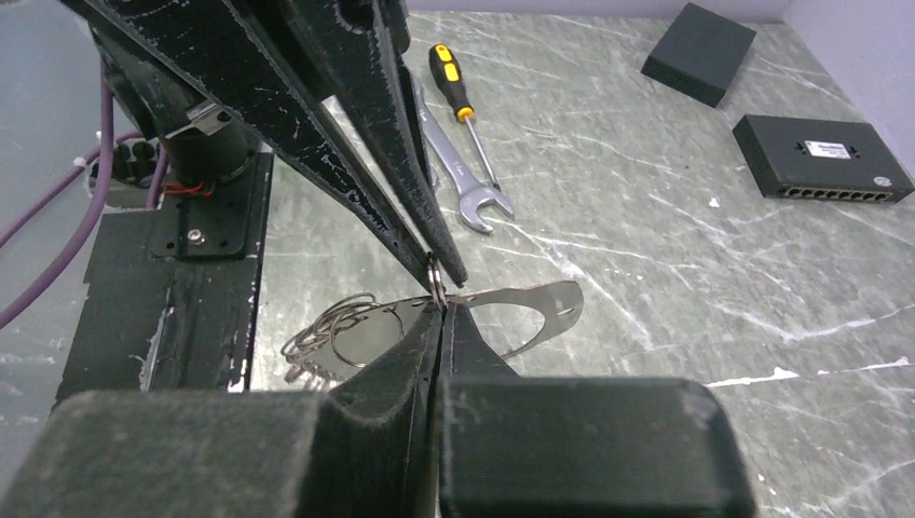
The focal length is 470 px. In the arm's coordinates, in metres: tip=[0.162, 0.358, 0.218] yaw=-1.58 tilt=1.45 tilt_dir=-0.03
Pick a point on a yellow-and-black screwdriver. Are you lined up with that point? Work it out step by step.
Yellow-and-black screwdriver: pixel (453, 97)
Going straight down, the gripper lands at: (424, 448)
Offset right in the picture: about 0.013 m
Offset up in the picture: about 0.343 m
Picture right, in the arm's axes = (cos(yaw), sin(yaw)) = (cos(-1.58), sin(-1.58)) = (-0.009, -1.000)
Picture up, in the arm's axes = (-sin(yaw), cos(yaw)) = (1.000, -0.009)
Move = offset right * picture right + offset up * picture up = 0.013 * (-0.009, -1.000) + 0.343 * (1.000, -0.009) = (0.343, -0.016) m
Goal = tip + move = (0.162, 0.358) + (0.343, -0.016) = (0.505, 0.342) m
Length of the move = sqrt(0.343^2 + (-0.016)^2) = 0.343 m
Lined up (within 0.02 m)? 0.343 >= 0.02, so no
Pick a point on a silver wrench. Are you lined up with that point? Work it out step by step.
Silver wrench: pixel (459, 173)
Going straight down, the gripper lands at: (424, 448)
Offset right in the picture: about 0.021 m
Offset up in the picture: about 0.246 m
Picture right, in the arm's axes = (cos(yaw), sin(yaw)) = (cos(-1.58), sin(-1.58)) = (-0.009, -1.000)
Picture up, in the arm's axes = (-sin(yaw), cos(yaw)) = (1.000, -0.009)
Move = offset right * picture right + offset up * picture up = 0.021 * (-0.009, -1.000) + 0.246 * (1.000, -0.009) = (0.246, -0.023) m
Goal = tip + move = (0.162, 0.358) + (0.246, -0.023) = (0.408, 0.335) m
Length of the move = sqrt(0.246^2 + (-0.023)^2) = 0.247 m
Lined up (within 0.02 m)? 0.247 >= 0.02, so no
